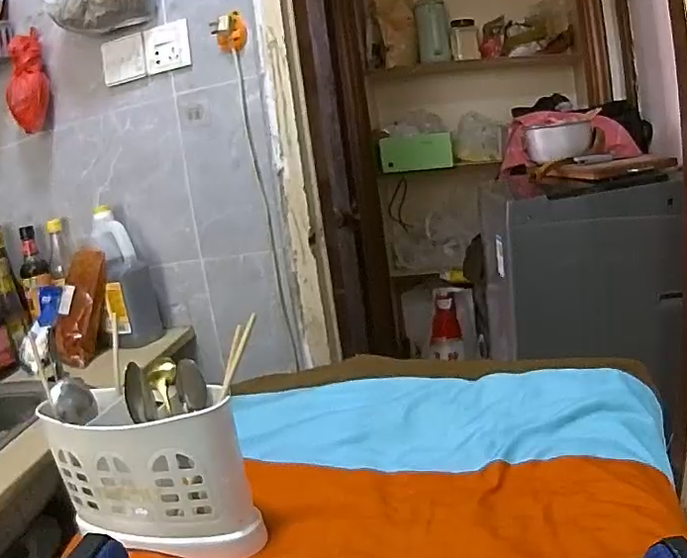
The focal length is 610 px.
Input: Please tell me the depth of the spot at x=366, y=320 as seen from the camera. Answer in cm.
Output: 200.0 centimeters.
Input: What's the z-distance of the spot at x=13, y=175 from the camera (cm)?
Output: 109.8 centimeters.
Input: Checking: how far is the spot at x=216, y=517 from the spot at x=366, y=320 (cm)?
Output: 157.6 centimeters.
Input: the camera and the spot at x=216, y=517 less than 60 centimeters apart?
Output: Yes.
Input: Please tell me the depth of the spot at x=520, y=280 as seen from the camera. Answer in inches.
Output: 52.1 inches.
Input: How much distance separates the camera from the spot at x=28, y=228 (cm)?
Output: 107.1 centimeters.
